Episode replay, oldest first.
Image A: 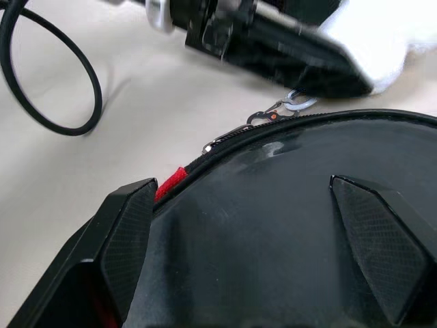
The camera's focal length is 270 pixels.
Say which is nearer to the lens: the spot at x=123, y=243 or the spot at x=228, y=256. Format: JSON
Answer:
{"answer": "spot at x=123, y=243"}
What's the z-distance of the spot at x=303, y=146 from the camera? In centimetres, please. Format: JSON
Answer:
{"answer_cm": 12}
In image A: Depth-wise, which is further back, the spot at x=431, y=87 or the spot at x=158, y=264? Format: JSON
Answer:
{"answer": "spot at x=431, y=87"}
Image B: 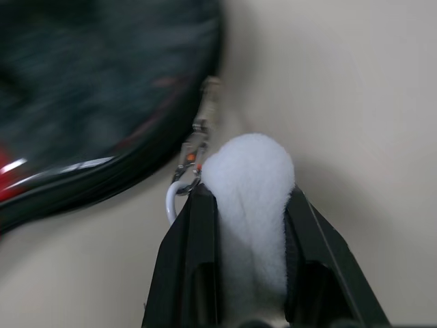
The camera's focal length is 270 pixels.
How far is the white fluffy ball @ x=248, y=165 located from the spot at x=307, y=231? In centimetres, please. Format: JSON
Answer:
{"answer_cm": 2}
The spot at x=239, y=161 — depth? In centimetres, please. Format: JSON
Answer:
{"answer_cm": 7}
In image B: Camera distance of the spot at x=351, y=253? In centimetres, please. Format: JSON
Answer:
{"answer_cm": 6}
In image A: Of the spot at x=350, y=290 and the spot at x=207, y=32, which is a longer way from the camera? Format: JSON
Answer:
{"answer": "spot at x=207, y=32"}
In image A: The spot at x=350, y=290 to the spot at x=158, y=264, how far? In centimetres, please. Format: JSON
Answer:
{"answer_cm": 7}
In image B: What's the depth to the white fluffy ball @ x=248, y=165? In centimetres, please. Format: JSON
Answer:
{"answer_cm": 7}
